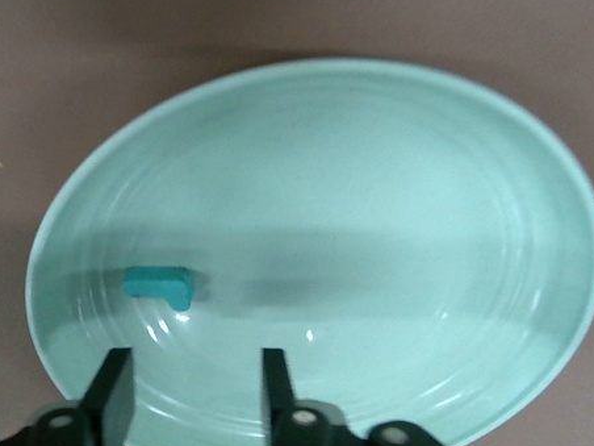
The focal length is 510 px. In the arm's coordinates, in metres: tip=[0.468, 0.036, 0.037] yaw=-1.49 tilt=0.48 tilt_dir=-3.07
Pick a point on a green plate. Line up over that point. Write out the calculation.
Green plate: at (373, 217)
Where the gripper would land: (200, 289)
Gap right in the image ≈ 0.064 m
Gap up in the image ≈ 0.031 m
Image right, in the arm's axes = (cos(yaw), sin(yaw)) = (cos(-1.49), sin(-1.49)) = (0.081, -0.997)
Image up, in the arm's axes = (-sin(yaw), cos(yaw)) = (0.997, 0.081)
Move = gap right · image right + gap up · image up = 0.064 · (0.081, -0.997) + 0.031 · (0.997, 0.081) = (0.036, -0.061) m
Goal = tip + move = (0.468, 0.036) + (0.036, -0.061) = (0.504, -0.025) m
Length of the move = √(0.036² + (-0.061)²) = 0.071 m
Already lined up (within 0.02 m)? 0.071 ≥ 0.02, so no
